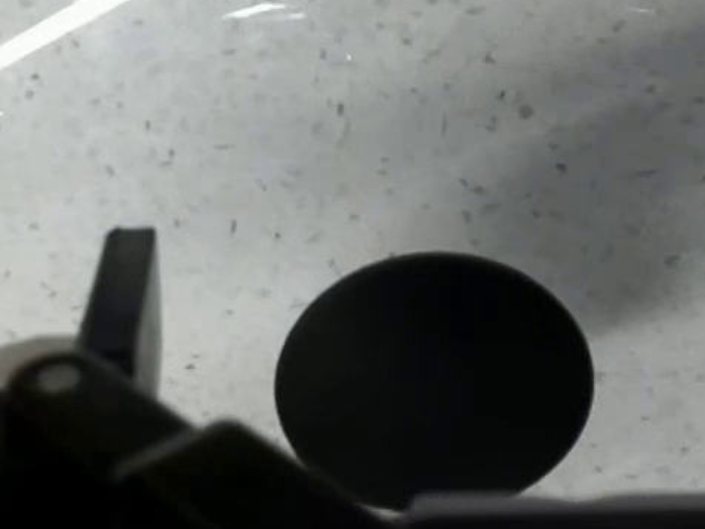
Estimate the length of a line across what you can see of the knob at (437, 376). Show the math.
True size ≈ 5.7 cm
Edge pixels: (274, 399), (590, 355)
Apparent size = √((590 - 274)² + (399 - 355)²) = 319 px
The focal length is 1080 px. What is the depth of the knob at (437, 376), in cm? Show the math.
Distance from the camera = focal length · true size / apparent size = 1080 · 5.7 / 319 = 19.3 cm
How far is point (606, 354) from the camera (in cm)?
27.2
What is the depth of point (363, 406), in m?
0.199
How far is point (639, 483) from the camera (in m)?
0.289
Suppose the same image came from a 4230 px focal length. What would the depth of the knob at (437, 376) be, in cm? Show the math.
Distance from the camera = focal length · true size / apparent size = 4230 · 5.7 / 319 = 75.6 cm
